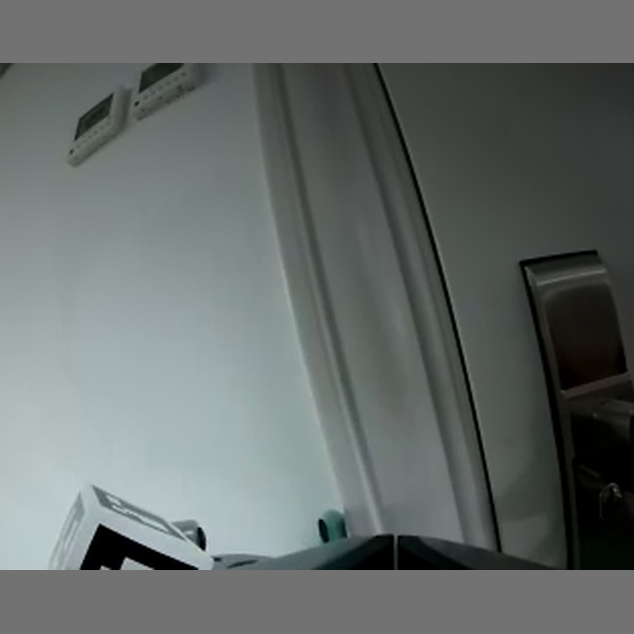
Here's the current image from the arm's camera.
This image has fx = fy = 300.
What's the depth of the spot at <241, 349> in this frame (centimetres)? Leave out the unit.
25.0
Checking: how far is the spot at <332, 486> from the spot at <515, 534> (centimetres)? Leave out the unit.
15.6
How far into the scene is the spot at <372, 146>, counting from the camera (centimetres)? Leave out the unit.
23.6
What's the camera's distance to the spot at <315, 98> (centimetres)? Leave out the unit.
24.6
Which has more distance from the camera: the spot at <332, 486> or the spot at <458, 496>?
spot at <332, 486>
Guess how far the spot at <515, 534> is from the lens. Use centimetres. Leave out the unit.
16.6
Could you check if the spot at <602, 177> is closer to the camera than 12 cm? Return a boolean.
false
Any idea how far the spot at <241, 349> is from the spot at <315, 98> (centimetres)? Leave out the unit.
21.6
